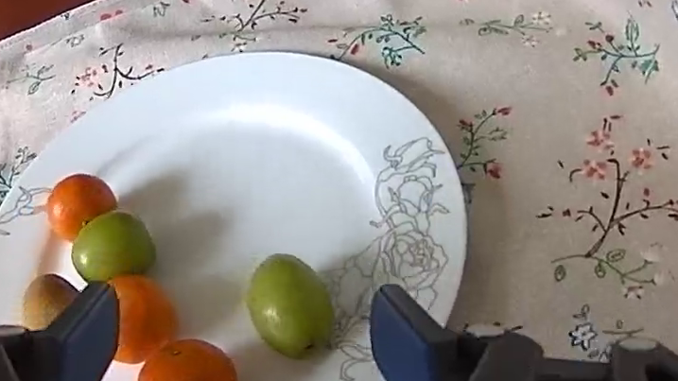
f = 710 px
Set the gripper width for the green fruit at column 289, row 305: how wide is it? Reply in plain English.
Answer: Something like 0.027m.
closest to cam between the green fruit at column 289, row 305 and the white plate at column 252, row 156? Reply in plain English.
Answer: The green fruit is closest.
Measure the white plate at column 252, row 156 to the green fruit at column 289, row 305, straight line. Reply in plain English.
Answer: approx 0.091m
